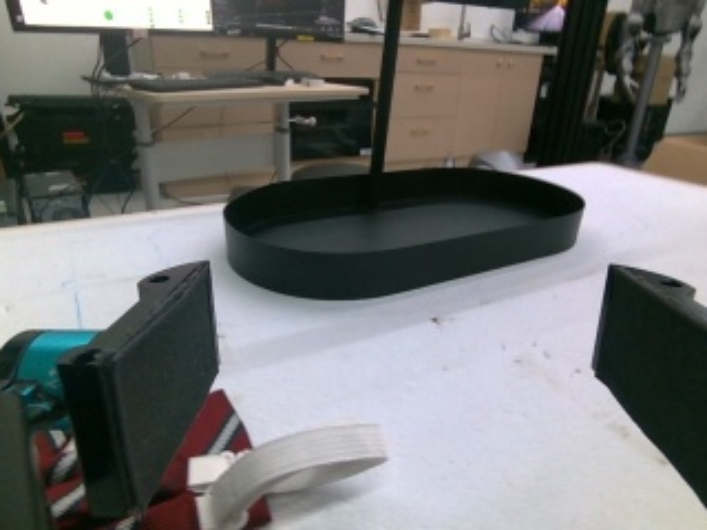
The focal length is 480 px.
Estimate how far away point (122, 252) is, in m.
0.33
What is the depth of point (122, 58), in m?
1.58
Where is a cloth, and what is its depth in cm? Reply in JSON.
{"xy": [222, 431], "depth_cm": 17.9}
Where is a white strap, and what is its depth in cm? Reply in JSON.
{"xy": [292, 458], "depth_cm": 13.5}
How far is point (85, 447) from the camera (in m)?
0.06
